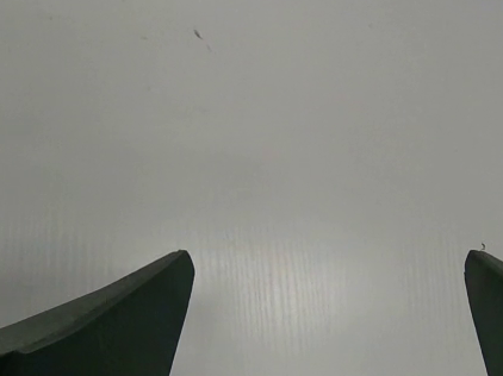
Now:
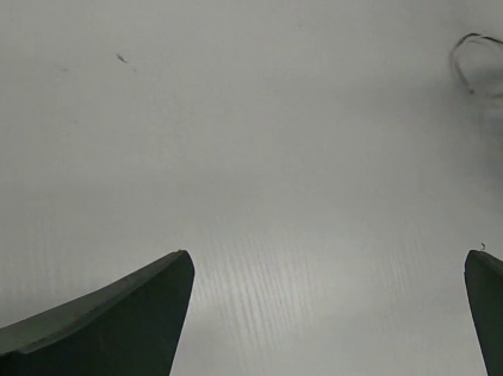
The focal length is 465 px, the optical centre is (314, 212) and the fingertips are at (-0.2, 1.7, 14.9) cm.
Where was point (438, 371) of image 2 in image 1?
out of view
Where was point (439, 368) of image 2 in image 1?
out of view
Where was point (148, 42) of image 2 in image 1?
[225, 22]
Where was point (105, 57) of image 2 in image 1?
[184, 32]
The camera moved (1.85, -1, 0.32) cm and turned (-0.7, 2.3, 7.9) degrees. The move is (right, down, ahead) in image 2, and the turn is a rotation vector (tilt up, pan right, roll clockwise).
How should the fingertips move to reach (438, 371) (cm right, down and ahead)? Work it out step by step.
Same point in image 1: out of view, so can't triangulate
Estimated depth: about 34.5 cm
Right of the camera: about 9.3 cm
Down from the camera: about 12.0 cm
From the fingertips = (right, down, depth) - fingertips = (9.3, 12.0, 34.5) - (-0.2, 1.7, 14.9) = (9.5, 10.3, 19.6) cm
Between the fingers? no
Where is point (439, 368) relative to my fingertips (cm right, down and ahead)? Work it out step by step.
Same point in image 1: out of view, so can't triangulate
Estimated depth: about 34.6 cm
Right of the camera = (x - centre x) * depth / focal length = (439 - 314) * 34.6 / 465 = 9.3 cm
Down from the camera = (y - centre y) * depth / focal length = (368 - 212) * 34.6 / 465 = 11.6 cm
From the fingertips = (right, down, depth) - fingertips = (9.3, 11.6, 34.6) - (-0.2, 1.7, 14.9) = (9.5, 9.9, 19.7) cm
Between the fingers? no
